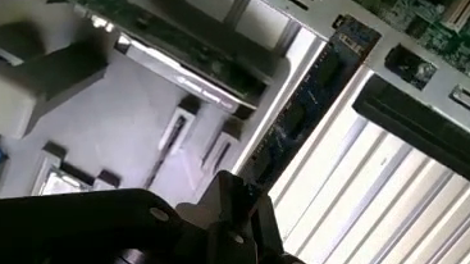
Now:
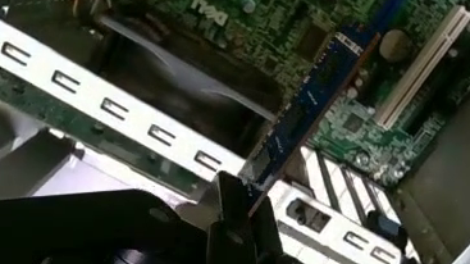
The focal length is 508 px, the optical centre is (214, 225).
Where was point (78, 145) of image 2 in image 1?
[122, 39]
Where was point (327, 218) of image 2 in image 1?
[431, 71]
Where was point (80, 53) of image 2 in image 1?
out of view
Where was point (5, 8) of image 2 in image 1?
out of view
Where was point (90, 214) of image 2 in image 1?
on the gripper
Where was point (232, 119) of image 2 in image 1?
out of view
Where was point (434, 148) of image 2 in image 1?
out of view
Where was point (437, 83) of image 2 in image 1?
out of view
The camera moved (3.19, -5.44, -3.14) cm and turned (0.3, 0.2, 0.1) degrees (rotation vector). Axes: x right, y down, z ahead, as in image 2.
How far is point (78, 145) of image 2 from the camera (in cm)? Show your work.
Same point in image 1: (122, 39)
Lens distortion: small
Without the rotation = (122, 39) rotated by (-0.3, -0.2, -0.1) degrees = (120, 42)
Parallax in y = 42 - 145 = -103 px
Pixels from centre = 42 - 225 = -183 px
Depth = (focal length * move down - pixels from centre * move ahead) / parallax = (508 * (-5.44) - (-183) * (-3.14)) / (-103) = (-2763.52 - 574.62) / (-103) = -3338.14 / (-103) = 32.4 cm
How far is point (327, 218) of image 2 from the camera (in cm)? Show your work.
Same point in image 1: (431, 71)
Lens distortion: small
Without the rotation = (431, 71) rotated by (-0.3, -0.2, -0.1) degrees = (428, 74)
Parallax in y = 74 - 218 = -144 px
Pixels from centre = 74 - 225 = -151 px
Depth = (focal length * move down - pixels from centre * move ahead) / parallax = (508 * (-5.44) - (-151) * (-3.14)) / (-144) = (-2763.52 - 474.14) / (-144) = -3237.66 / (-144) = 22.5 cm
